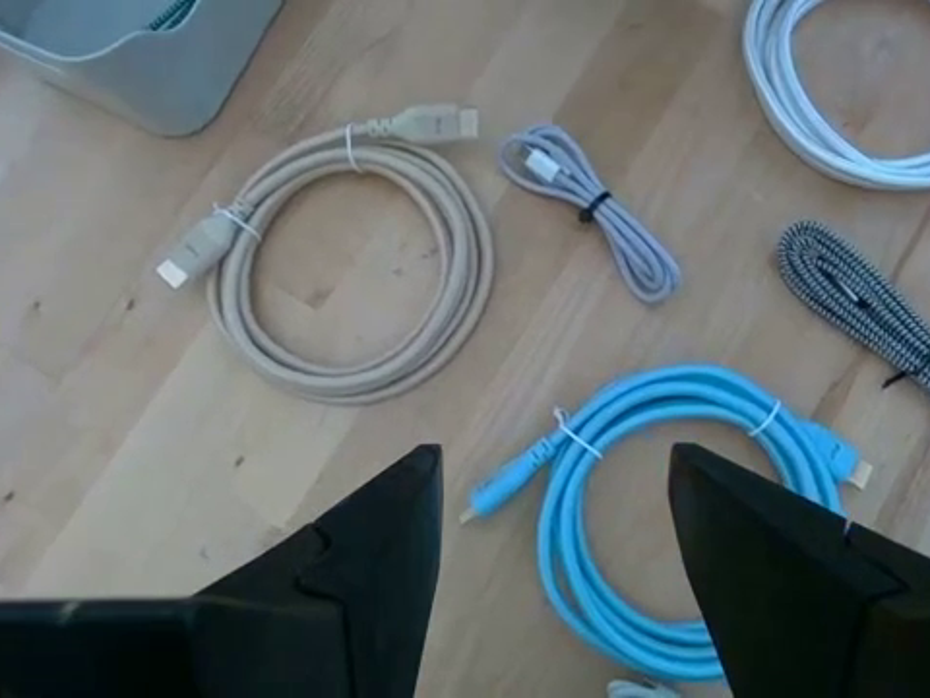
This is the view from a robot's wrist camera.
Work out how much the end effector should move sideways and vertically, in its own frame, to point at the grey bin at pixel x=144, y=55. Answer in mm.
left 165 and up 86
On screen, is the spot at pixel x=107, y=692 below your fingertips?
yes
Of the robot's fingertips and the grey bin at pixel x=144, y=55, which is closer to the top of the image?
the grey bin at pixel x=144, y=55
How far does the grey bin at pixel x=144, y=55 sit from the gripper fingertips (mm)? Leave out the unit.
277
